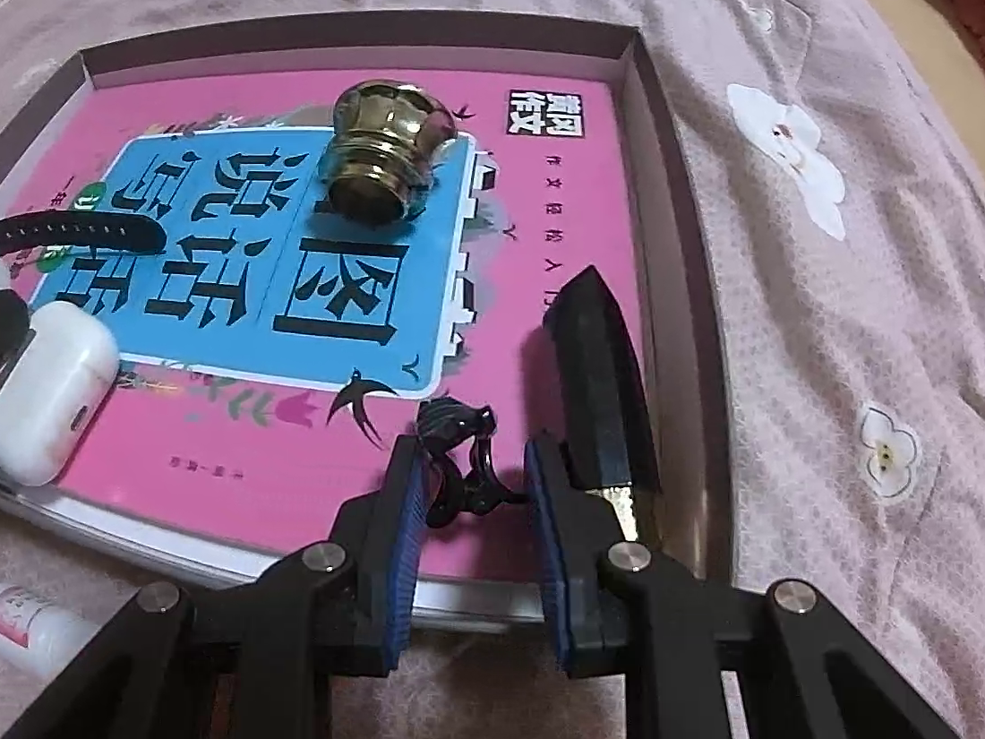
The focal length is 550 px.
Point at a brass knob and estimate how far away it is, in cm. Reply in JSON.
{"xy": [387, 155], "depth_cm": 15.8}
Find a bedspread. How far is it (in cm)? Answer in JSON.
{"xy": [799, 61], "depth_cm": 26.5}
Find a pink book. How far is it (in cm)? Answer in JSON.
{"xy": [557, 258], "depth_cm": 17.4}
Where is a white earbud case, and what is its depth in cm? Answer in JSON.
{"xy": [47, 406], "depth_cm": 12.0}
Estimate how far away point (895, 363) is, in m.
0.153
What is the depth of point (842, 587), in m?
0.122
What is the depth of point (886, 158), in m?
0.212
